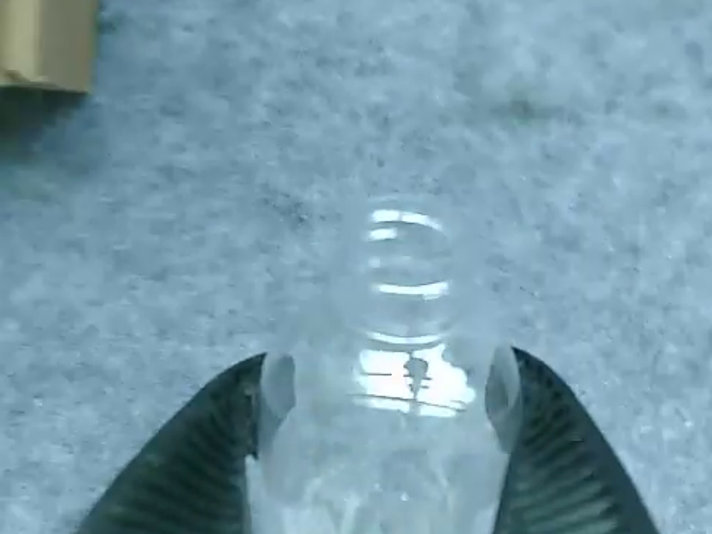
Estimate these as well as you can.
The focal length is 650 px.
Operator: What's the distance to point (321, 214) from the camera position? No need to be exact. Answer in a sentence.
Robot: The camera is separated from point (321, 214) by 7 inches.
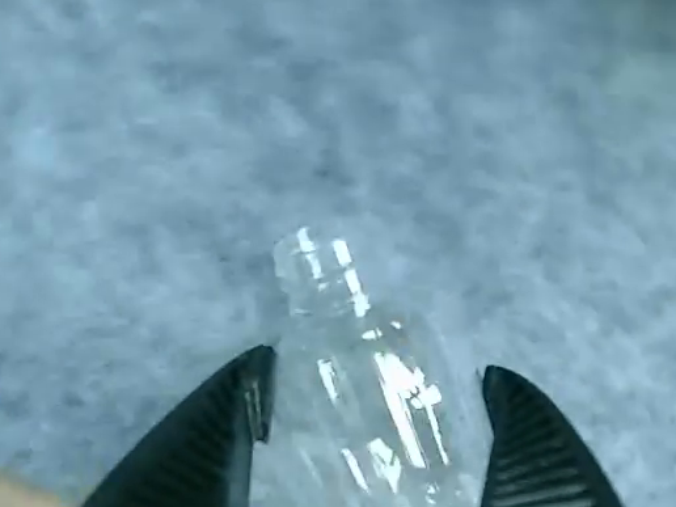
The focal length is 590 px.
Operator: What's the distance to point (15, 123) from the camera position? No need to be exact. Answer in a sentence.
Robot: The camera is separated from point (15, 123) by 5 inches.
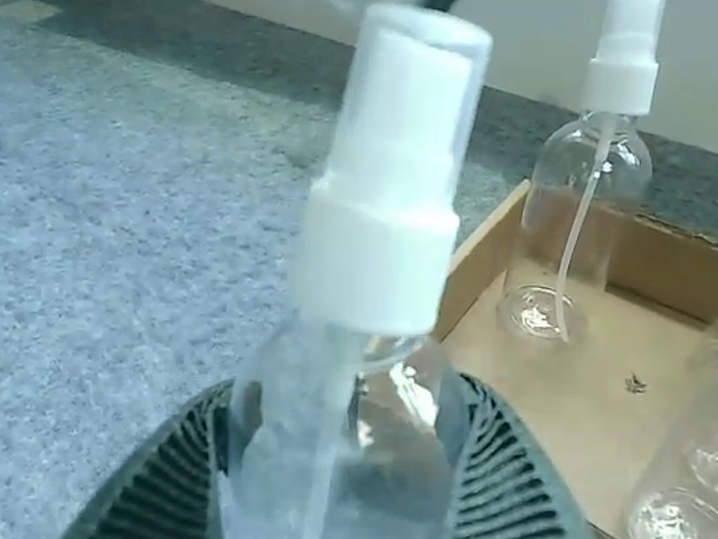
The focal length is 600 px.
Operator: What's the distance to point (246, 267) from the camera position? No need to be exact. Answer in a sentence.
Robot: The camera is separated from point (246, 267) by 12 inches.
